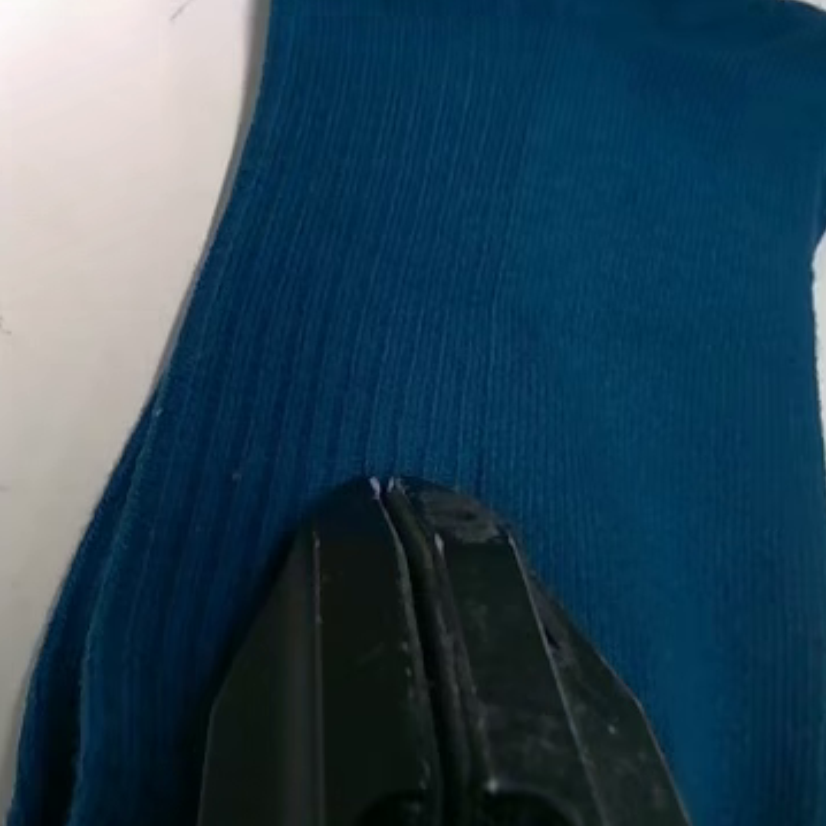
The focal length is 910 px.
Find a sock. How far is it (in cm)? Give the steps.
Pixel: (548, 166)
Endpoints: (151, 402), (821, 457)
Apparent size = √((821 - 151)² + (457 - 402)²) = 672 px
Real size ≈ 8.4 cm
Distance = focal length × real size / apparent size = 910 × 8.4 / 672 = 11.4 cm
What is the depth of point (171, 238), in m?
0.115
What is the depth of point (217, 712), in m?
0.066
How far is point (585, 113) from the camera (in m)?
0.128
